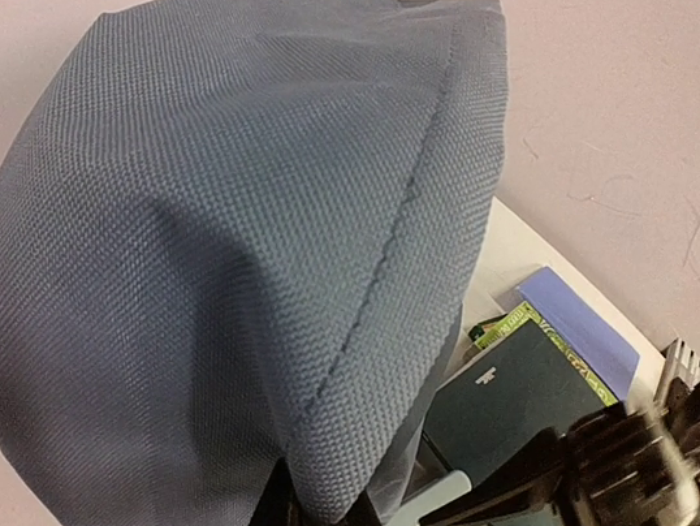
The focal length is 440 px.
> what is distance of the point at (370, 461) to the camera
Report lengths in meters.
roughly 0.069 meters
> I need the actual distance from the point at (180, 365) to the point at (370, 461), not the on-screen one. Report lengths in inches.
roughly 1.6 inches
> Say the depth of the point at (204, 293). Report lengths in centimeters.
roughly 7.5 centimeters
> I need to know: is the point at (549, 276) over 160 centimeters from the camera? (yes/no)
no
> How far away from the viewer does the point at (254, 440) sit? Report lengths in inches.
roughly 3.4 inches
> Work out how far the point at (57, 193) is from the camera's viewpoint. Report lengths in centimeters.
roughly 7.0 centimeters
